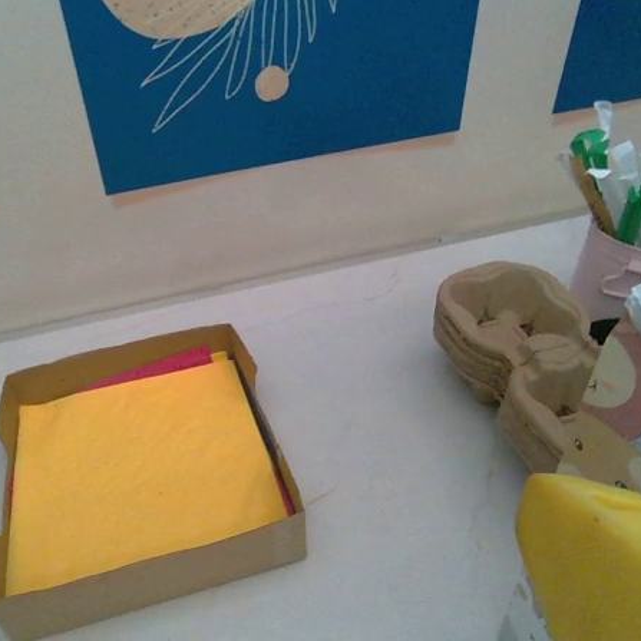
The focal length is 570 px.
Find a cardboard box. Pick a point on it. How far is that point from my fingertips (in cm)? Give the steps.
Where the fingertips would meet: pixel (246, 505), depth ~ 9.4 cm
Cardboard box: pixel (91, 598), depth ~ 35.2 cm
Forward = object depth - fingertip depth = 35.2 - 9.4 = 25.8 cm
Right of the fingertips ~ -9.4 cm
Down from the fingertips ~ 15.6 cm
Straight-line distance = sqrt(forward**2 + right**2 + down**2) = sqrt(25.8**2 + (-9.4)**2 + 15.6**2) = 31.6 cm
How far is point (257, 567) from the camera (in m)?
0.382
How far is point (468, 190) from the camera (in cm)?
71.6
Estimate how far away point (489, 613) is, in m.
0.357
